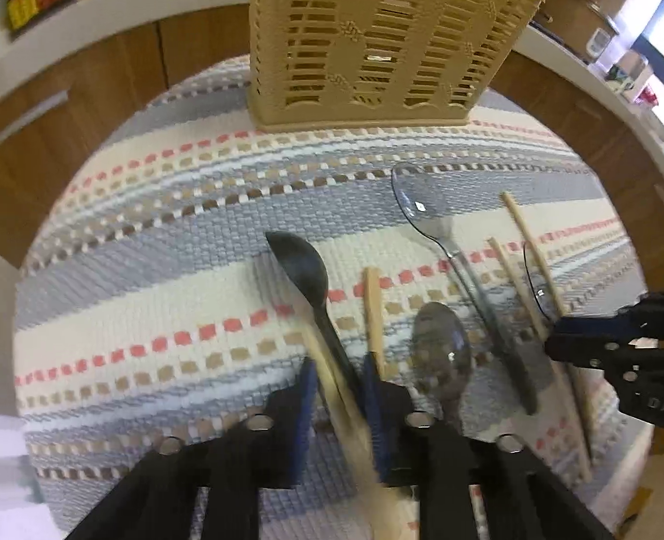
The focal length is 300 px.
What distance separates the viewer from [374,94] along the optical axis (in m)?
0.175

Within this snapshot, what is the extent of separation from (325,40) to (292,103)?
1.93 inches

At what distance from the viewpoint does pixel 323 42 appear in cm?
13.1

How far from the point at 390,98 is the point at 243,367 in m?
0.191

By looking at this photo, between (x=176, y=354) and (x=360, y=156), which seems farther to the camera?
(x=360, y=156)

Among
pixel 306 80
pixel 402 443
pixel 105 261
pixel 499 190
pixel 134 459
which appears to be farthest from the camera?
pixel 499 190

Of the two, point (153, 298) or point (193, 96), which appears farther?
point (193, 96)

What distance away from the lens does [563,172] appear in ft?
0.785

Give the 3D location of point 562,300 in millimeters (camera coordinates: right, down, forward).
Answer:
(167, 18, 169)

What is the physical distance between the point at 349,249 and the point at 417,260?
39mm

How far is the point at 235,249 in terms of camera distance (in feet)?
0.482

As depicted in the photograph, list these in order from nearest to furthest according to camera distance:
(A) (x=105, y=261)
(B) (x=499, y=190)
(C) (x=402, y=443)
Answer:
(C) (x=402, y=443)
(A) (x=105, y=261)
(B) (x=499, y=190)

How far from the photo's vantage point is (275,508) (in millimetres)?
100

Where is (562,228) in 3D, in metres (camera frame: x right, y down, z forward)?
(0.198, -0.041, 0.200)

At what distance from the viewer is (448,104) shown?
20.1 cm

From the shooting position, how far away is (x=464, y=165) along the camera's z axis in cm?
20.2

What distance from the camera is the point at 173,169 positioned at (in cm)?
16.2

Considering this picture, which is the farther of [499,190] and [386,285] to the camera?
[499,190]

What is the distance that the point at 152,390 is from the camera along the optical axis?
0.113m

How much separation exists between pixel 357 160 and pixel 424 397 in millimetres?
146

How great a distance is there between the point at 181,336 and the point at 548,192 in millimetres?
303

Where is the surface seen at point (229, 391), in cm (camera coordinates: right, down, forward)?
(-4.6, 5.3, 11.9)

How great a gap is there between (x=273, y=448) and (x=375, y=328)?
82 millimetres
